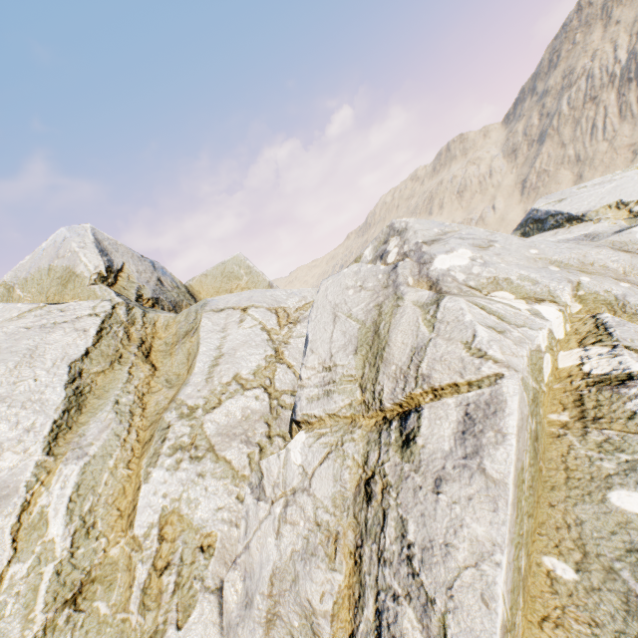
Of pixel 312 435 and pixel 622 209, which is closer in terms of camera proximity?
pixel 312 435

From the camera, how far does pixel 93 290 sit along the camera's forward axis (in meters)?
8.77

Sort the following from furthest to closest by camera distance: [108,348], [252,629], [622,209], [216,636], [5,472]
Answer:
1. [622,209]
2. [108,348]
3. [5,472]
4. [216,636]
5. [252,629]

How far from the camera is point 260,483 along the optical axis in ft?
17.9

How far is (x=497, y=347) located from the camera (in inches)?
143

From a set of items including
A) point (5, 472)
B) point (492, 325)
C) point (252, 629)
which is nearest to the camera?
point (492, 325)

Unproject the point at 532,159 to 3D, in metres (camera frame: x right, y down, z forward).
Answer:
(40.28, -29.95, 60.09)

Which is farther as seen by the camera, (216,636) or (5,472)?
(5,472)

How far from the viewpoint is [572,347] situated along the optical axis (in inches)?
164

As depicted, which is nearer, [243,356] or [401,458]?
[401,458]

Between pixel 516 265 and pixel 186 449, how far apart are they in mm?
6850

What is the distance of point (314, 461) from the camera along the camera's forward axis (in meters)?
5.02

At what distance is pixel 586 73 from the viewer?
179 ft

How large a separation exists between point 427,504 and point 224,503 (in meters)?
4.02

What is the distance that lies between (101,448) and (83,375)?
193cm

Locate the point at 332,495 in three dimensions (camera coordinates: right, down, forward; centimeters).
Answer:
(19, 255, 461)

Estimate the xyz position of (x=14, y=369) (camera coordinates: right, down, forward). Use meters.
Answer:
(-6.49, 1.07, 6.80)

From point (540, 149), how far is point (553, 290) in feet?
239

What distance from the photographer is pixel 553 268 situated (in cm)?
492

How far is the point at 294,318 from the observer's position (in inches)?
356

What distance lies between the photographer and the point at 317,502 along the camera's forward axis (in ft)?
15.4

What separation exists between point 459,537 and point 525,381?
1.73 metres

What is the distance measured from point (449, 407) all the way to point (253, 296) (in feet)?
21.7
